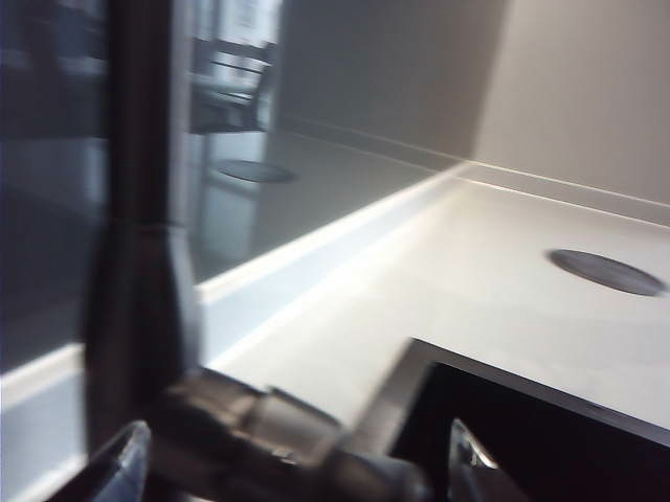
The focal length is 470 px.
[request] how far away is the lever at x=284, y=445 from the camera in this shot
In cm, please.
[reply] 14.4 centimeters.
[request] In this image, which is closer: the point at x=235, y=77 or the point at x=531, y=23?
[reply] The point at x=235, y=77.
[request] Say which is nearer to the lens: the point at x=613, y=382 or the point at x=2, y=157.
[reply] The point at x=2, y=157.
